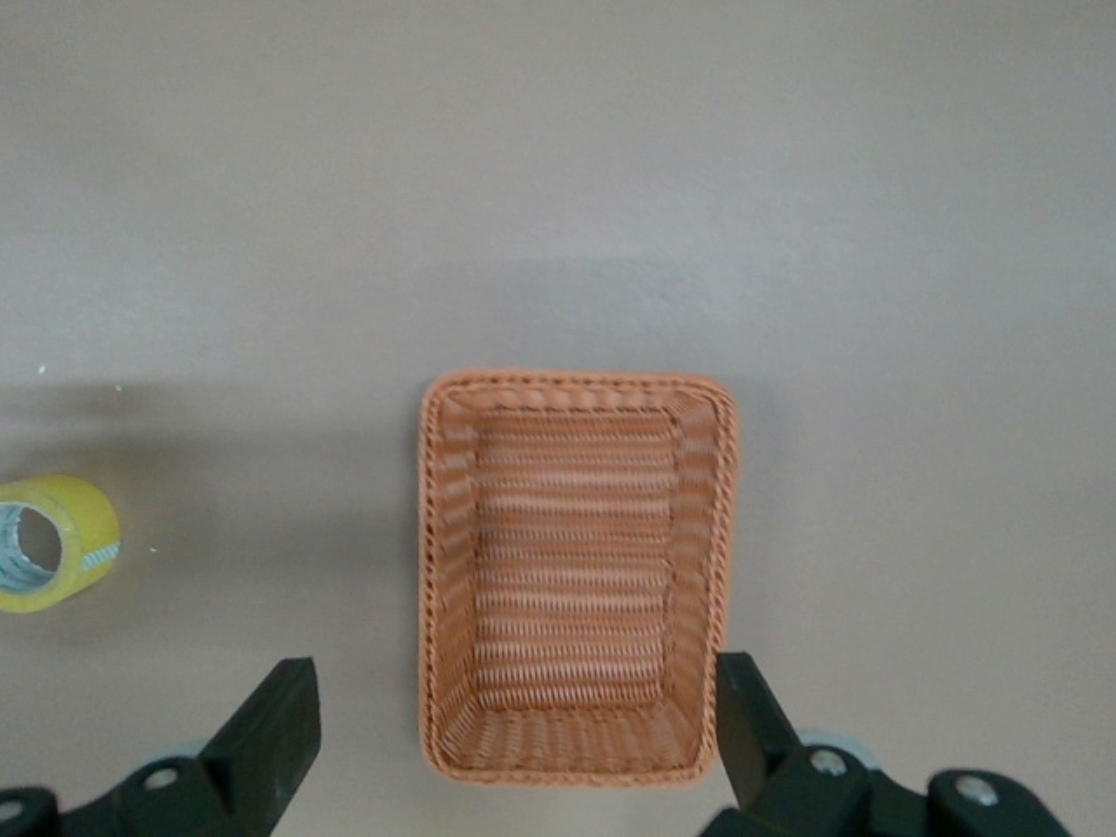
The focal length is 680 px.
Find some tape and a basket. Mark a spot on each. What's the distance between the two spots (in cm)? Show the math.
Tape: at (75, 506), depth ~ 56.0 cm
Basket: at (579, 489), depth ~ 58.4 cm
Offset in the image plane ~ 42.3 cm
Depth offset = 58.4 - 56.0 = 2.4 cm
Straight-line distance = sqrt(offset in the image plane**2 + depth offset**2) = sqrt(42.3**2 + 2.4**2) = 42.4 cm
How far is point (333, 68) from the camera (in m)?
0.547
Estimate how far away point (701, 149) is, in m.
0.551
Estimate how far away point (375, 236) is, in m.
0.563
